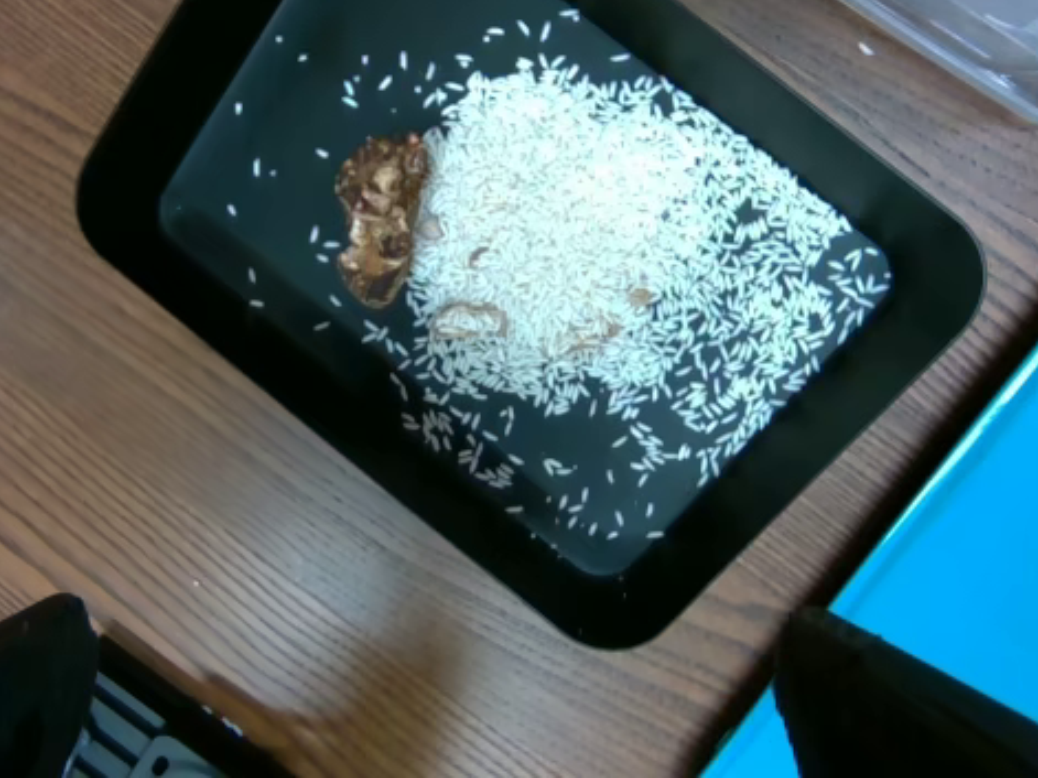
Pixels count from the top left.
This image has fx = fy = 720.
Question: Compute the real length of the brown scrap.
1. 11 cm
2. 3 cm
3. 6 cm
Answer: 3

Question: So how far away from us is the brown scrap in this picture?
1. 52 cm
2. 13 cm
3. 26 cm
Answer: 3

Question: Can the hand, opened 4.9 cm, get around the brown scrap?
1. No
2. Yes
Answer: 2

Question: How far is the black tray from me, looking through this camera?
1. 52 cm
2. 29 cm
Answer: 2

